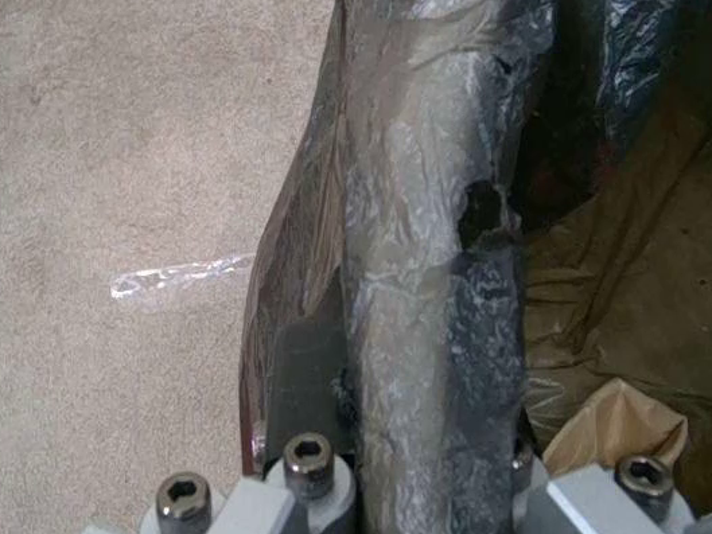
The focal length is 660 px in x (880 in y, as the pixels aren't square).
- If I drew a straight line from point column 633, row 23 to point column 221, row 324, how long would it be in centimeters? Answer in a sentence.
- Taking depth into account, point column 633, row 23 and point column 221, row 324 are 52.2 cm apart.
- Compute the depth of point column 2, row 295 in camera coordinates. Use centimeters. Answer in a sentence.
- Point column 2, row 295 has a depth from the camera of 62.3 cm.
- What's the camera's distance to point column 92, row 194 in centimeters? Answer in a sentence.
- Point column 92, row 194 has a depth from the camera of 67.7 cm.
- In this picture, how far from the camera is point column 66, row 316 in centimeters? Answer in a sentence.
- The z-distance from the camera to point column 66, row 316 is 61.4 cm.
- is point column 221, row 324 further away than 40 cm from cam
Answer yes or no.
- Yes
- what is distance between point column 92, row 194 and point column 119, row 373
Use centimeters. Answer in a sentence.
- Taking depth into account, point column 92, row 194 and point column 119, row 373 are 16.9 cm apart.
